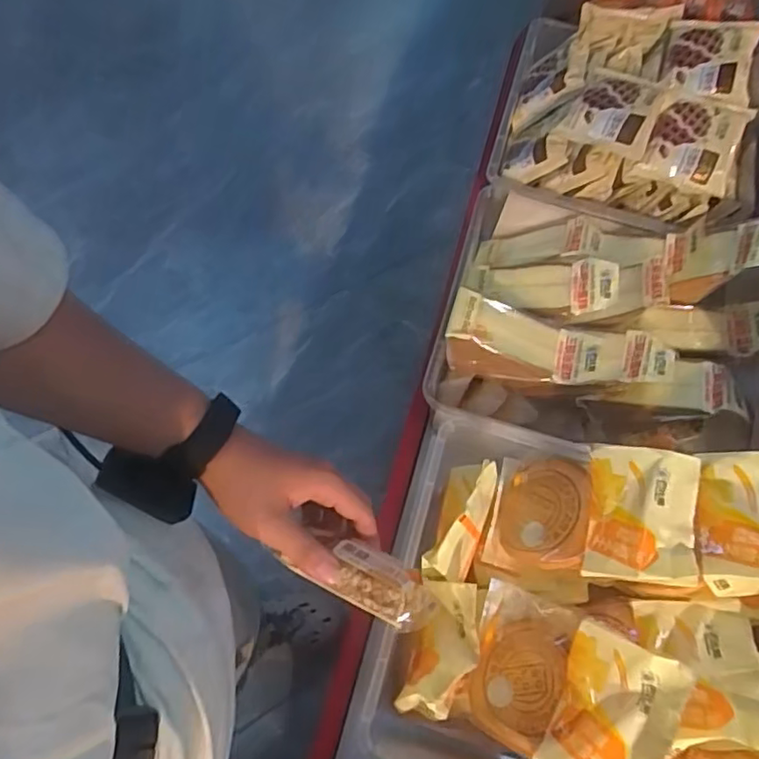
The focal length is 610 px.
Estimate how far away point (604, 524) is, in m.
0.515
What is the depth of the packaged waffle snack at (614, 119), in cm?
69.3
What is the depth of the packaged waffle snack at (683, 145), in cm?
68.9
